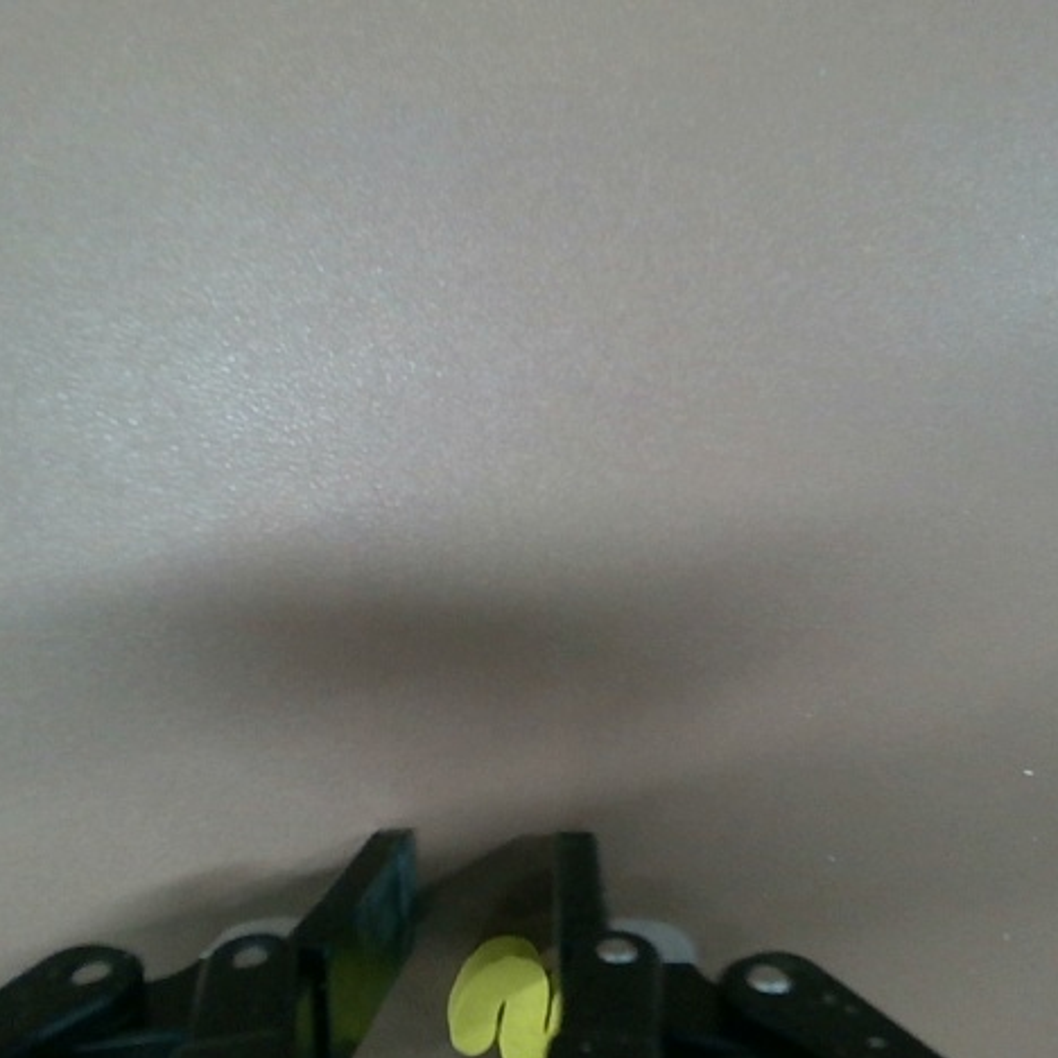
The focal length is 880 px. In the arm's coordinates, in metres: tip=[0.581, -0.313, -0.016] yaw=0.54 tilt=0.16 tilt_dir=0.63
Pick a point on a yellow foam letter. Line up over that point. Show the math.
Yellow foam letter: pixel (503, 1007)
Where the gripper would land: (476, 883)
Offset right in the image ≈ 0.004 m
Offset up in the image ≈ -0.019 m
Image right, in the arm's axes = (cos(yaw), sin(yaw)) = (cos(0.54), sin(0.54)) = (0.858, 0.514)
Image up, in the arm's axes = (-sin(yaw), cos(yaw)) = (-0.514, 0.858)
Move = offset right × image right + offset up × image up = 0.004 × (0.858, 0.514) + (-0.019) × (-0.514, 0.858) = (0.013, -0.014) m
New position = tip + move = (0.581, -0.313) + (0.013, -0.014) = (0.594, -0.327) m
Length of the move = √(0.013² + (-0.014)²) = 0.019 m
Lined up to begin with (within 0.02 m)? 0.019 < 0.02, so yes
